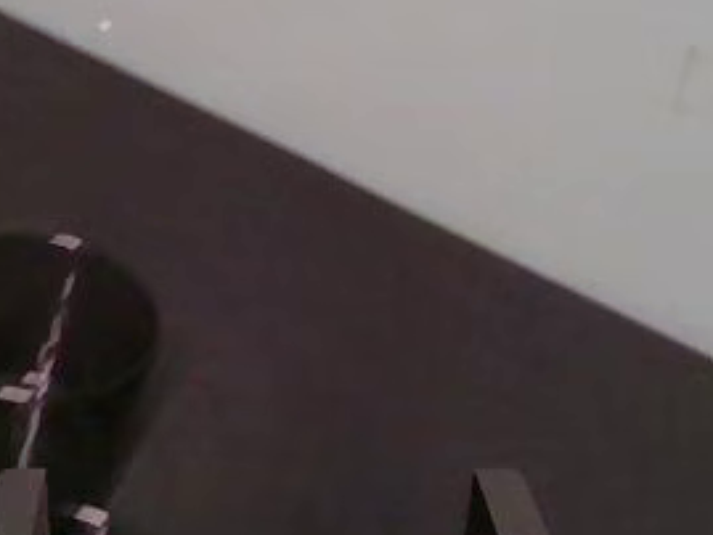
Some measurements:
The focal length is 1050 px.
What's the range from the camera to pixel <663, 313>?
48.1 cm
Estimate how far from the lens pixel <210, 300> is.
38.7 cm
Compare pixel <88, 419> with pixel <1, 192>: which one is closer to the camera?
pixel <88, 419>
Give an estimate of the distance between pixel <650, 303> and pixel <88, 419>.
29.5 cm
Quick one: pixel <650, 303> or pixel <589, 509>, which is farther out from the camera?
pixel <650, 303>
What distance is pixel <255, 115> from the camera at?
49.6 cm
